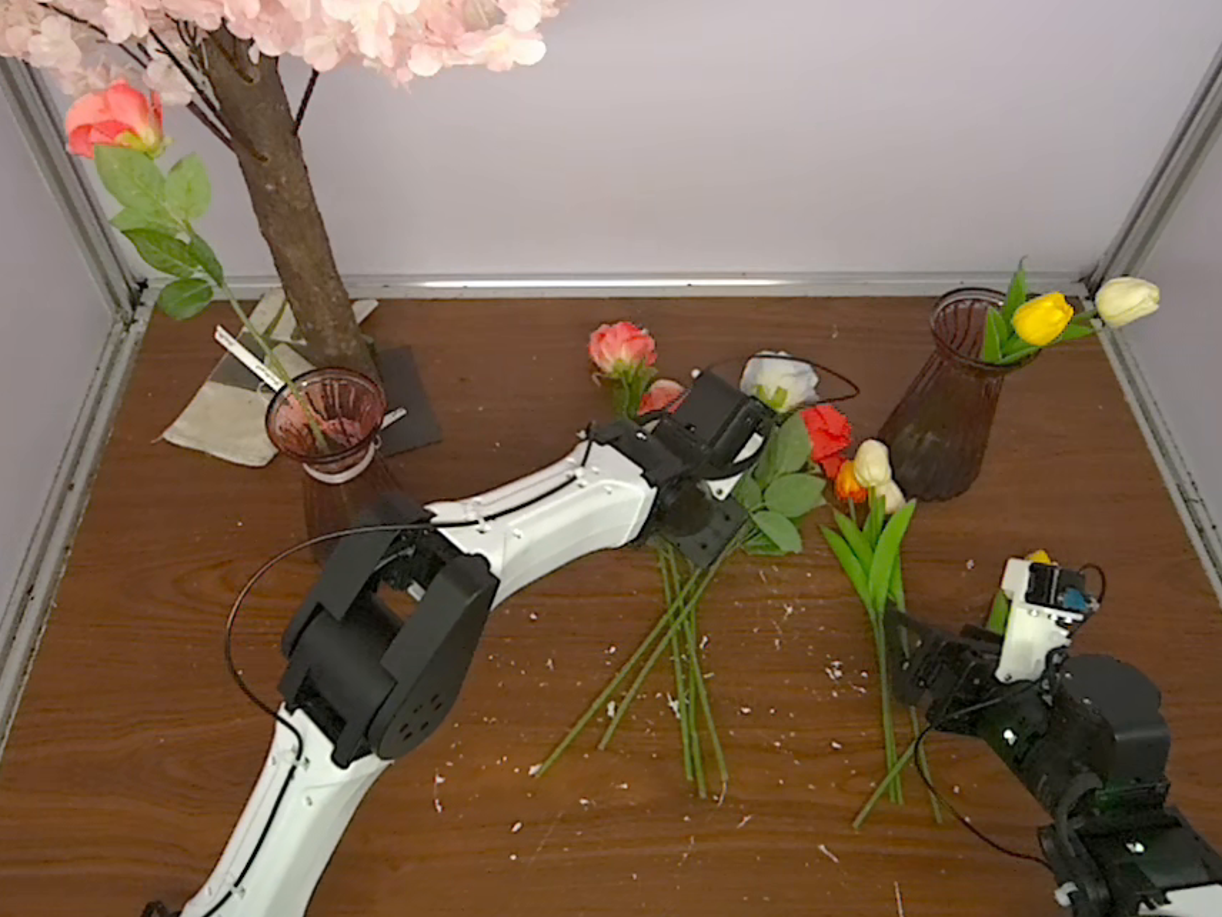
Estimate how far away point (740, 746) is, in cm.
88.2
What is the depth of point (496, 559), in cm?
58.8
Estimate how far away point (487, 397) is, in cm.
114.6
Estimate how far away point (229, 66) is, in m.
0.756
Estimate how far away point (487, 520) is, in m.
0.614
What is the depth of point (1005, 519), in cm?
103.6
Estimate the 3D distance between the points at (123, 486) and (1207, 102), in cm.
117.4
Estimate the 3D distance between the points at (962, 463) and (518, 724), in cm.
48.9
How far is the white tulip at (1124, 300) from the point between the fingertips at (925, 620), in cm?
30.2
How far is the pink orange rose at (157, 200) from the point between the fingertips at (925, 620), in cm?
69.9
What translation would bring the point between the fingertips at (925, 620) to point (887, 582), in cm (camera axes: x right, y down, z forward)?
-0.1, -1.3, 9.6
